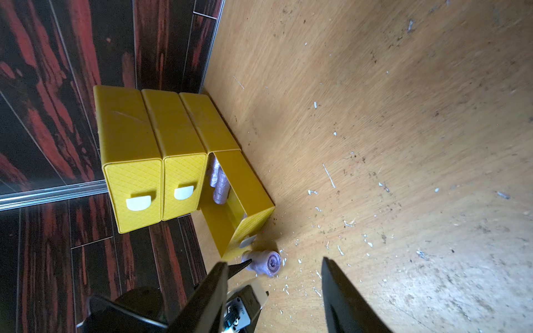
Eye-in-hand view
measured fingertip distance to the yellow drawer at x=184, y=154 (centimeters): 28.0
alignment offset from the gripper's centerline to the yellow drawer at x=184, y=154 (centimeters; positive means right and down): -15.1, 4.0
